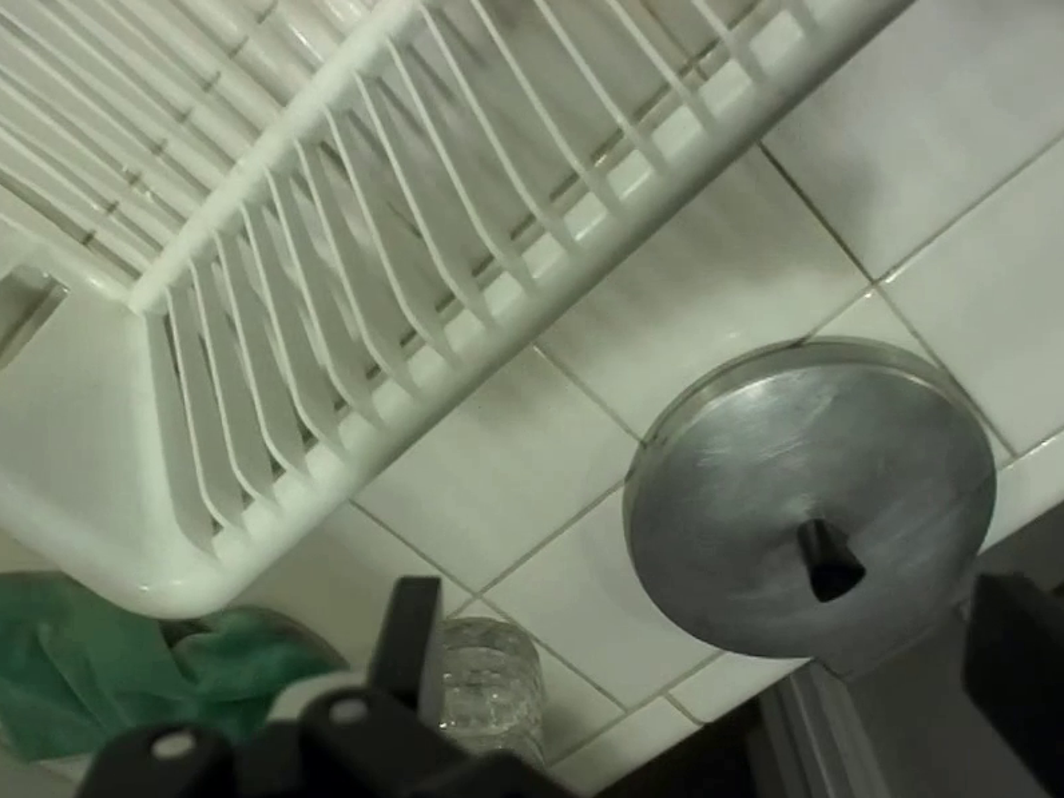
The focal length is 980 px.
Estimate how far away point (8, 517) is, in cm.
29.1
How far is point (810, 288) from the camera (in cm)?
37.7
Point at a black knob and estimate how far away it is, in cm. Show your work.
Location: (833, 566)
Edges: (803, 523), (845, 591)
Span in pixels = √((845 - 803)² + (591 - 523)²) = 80 px
Real span ≈ 3.3 cm
Depth = focal length · real span / span in pixels = 980 · 3.3 / 80 = 40.4 cm
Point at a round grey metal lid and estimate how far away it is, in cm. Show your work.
Location: (809, 496)
Edges: (634, 464), (984, 532)
Span in pixels = √((984 - 634)² + (532 - 464)²) = 357 px
Real span ≈ 14.9 cm
Depth = focal length · real span / span in pixels = 980 · 14.9 / 357 = 40.9 cm
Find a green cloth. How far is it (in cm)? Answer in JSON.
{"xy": [90, 677], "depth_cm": 46.2}
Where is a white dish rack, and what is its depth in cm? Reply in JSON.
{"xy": [316, 189], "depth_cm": 31.5}
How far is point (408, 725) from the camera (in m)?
0.113
